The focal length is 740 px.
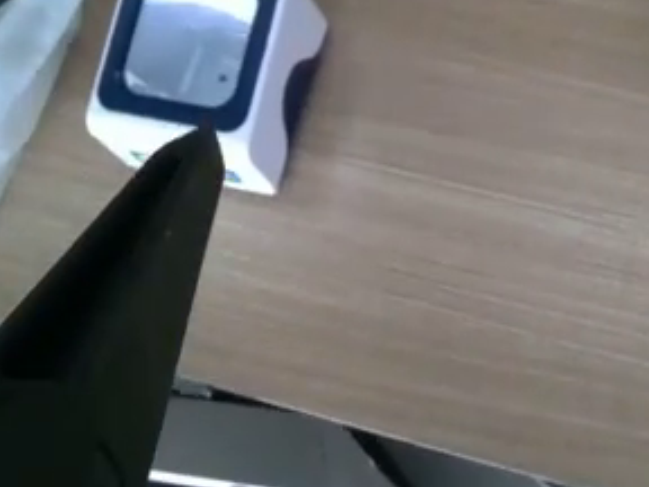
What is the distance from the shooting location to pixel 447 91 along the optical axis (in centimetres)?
41.6

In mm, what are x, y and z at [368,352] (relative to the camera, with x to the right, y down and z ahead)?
(24, 57, 394)

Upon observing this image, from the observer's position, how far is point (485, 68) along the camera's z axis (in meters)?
0.414

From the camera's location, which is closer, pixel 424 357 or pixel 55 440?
pixel 55 440

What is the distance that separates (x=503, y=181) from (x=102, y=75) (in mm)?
219

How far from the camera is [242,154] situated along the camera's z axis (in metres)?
0.381

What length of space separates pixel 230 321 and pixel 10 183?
164 mm

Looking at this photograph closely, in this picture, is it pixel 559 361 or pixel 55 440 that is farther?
pixel 559 361

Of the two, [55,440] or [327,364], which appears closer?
[55,440]

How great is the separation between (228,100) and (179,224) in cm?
28.4

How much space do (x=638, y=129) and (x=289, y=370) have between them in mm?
230

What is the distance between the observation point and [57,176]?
0.463 metres

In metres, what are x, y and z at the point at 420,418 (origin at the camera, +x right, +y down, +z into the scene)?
(0.050, 0.088, 0.381)

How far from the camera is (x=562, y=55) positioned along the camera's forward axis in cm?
40.4

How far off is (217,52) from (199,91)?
0.022 metres

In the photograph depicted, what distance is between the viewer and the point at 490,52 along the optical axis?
1.363 feet

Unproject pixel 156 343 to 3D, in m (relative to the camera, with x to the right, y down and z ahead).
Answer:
(-0.021, 0.012, 0.099)

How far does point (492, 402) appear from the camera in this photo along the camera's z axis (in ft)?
1.224

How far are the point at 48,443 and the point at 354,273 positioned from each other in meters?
0.334

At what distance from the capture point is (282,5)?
0.380 meters

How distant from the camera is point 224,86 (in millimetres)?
382
